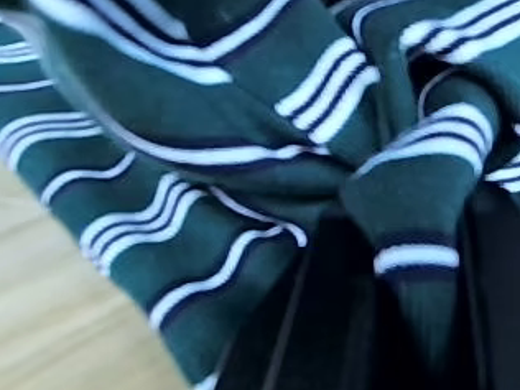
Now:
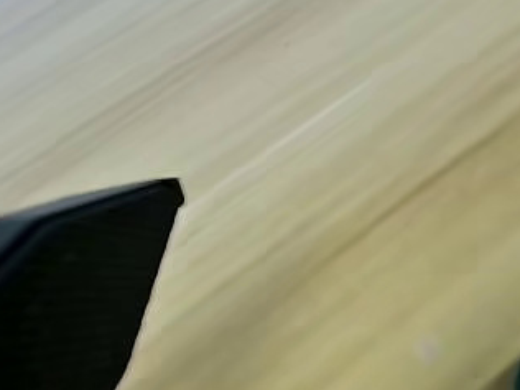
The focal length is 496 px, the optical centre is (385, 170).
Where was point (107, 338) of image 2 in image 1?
on the gripper
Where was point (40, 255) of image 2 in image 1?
on the gripper
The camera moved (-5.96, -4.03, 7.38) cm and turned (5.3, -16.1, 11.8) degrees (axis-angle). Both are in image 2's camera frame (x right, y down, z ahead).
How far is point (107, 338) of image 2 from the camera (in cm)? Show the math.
Match in image 1: it moves with the camera, so can't triangulate
Estimated depth ≈ 7.1 cm
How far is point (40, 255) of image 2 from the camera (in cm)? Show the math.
Match in image 1: it moves with the camera, so can't triangulate
Estimated depth ≈ 5.7 cm
